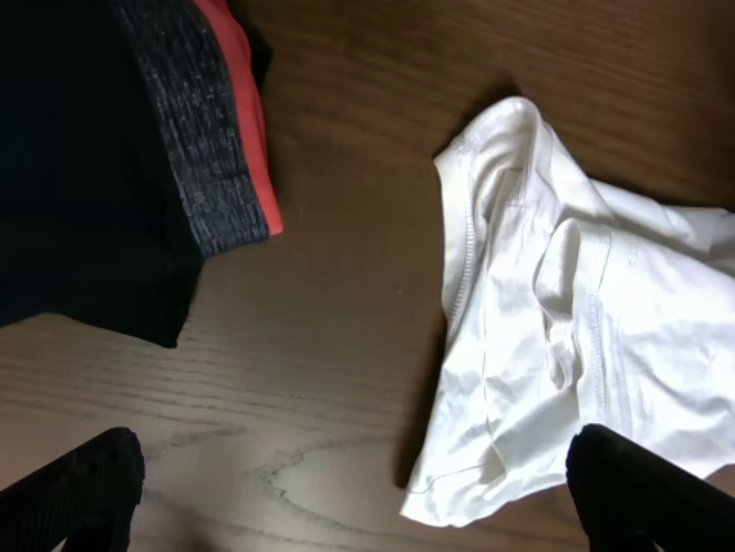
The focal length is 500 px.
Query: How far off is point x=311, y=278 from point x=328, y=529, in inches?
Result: roughly 6.8 in
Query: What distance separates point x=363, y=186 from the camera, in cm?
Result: roughly 31.7 cm
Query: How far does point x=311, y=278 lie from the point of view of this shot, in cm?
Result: roughly 31.6 cm
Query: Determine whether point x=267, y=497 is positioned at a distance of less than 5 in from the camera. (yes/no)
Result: no
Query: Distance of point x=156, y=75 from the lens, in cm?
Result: roughly 19.6 cm
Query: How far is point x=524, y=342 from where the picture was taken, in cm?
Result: roughly 33.5 cm
